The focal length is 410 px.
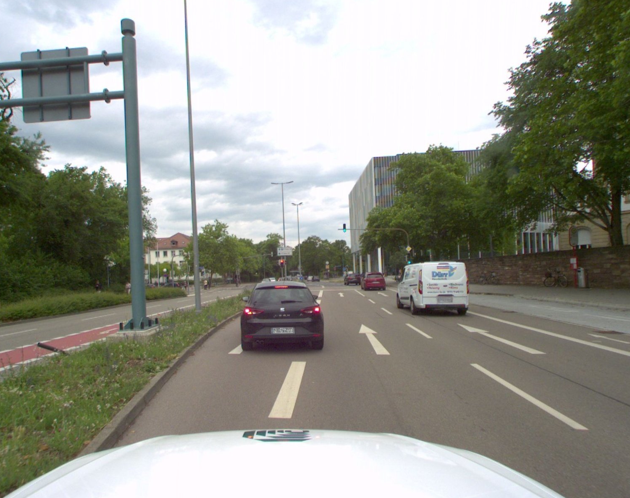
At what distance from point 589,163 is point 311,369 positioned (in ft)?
59.9

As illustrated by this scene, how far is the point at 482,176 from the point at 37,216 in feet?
109

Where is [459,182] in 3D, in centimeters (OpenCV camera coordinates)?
(1433, -657, 4400)

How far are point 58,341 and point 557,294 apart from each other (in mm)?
21648

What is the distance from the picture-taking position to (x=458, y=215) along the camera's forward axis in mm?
54458

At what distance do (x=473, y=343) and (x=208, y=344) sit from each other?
5.93 metres

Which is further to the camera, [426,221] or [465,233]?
[465,233]

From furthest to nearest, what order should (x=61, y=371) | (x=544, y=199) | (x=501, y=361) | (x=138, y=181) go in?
1. (x=544, y=199)
2. (x=138, y=181)
3. (x=501, y=361)
4. (x=61, y=371)

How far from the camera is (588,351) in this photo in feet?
27.4

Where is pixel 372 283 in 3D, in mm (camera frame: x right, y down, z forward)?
(4647, 2965, 35096)

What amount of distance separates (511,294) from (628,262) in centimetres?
551

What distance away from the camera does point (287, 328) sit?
7545mm

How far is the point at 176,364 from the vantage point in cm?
663

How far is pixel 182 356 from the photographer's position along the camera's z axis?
23.6 ft

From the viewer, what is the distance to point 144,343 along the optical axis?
708cm

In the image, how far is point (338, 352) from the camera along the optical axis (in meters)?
8.15

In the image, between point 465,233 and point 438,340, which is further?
point 465,233

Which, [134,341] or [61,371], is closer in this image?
[61,371]

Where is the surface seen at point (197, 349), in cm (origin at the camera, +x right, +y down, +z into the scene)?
(-255, 212, 835)

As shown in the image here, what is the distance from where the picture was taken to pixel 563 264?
27188 mm

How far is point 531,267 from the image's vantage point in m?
30.0

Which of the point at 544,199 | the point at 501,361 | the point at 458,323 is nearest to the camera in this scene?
the point at 501,361

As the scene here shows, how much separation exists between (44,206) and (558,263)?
39.9 metres
